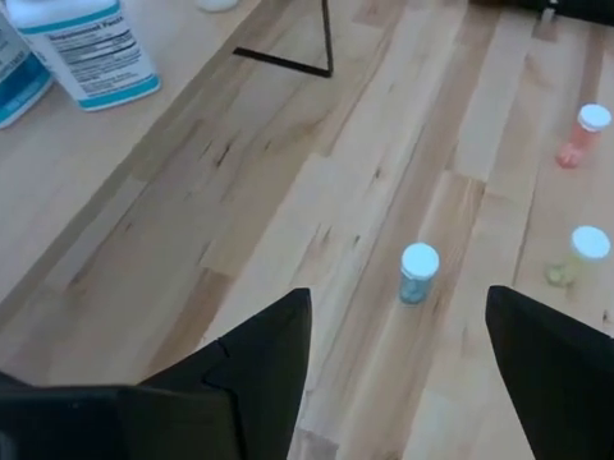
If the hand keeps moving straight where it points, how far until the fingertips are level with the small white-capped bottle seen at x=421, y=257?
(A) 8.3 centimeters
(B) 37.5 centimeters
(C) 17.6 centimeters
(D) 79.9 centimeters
C
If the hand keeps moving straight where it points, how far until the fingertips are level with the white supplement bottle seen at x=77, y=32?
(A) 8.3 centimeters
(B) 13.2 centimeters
B
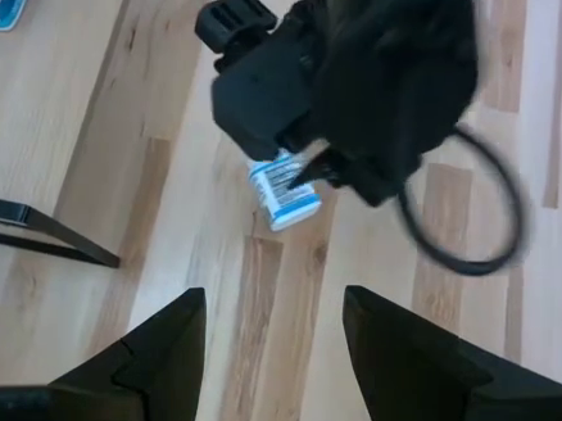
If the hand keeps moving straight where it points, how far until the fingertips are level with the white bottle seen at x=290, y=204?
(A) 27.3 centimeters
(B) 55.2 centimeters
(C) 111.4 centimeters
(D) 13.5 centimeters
A
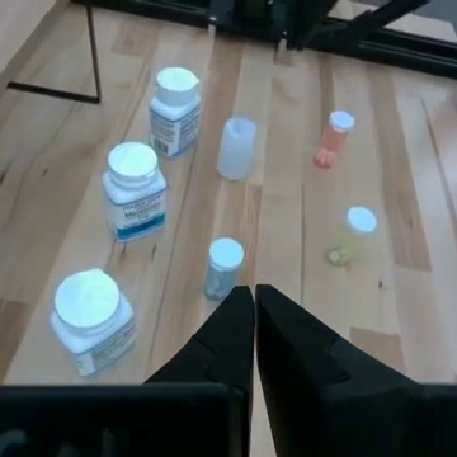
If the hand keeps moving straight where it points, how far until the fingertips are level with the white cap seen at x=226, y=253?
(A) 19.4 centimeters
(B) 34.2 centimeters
A
